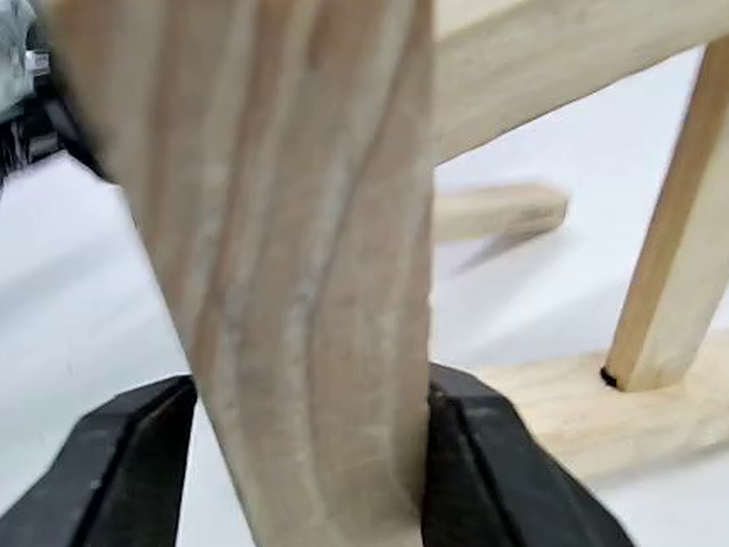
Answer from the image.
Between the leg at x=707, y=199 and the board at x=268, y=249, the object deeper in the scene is the leg.
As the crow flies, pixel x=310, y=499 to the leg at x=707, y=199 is 13.8 centimeters.
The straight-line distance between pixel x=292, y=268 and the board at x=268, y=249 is 0.4 centimeters.
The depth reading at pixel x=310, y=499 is 7.6 centimeters.
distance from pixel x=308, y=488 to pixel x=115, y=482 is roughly 2.9 centimeters
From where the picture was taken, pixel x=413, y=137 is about 6.4 centimeters away.
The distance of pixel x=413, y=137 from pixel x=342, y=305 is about 2.3 centimeters.
